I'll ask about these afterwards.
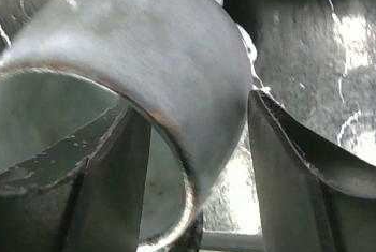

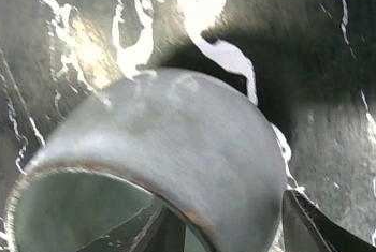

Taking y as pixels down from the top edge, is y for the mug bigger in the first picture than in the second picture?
no
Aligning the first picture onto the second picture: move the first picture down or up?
down
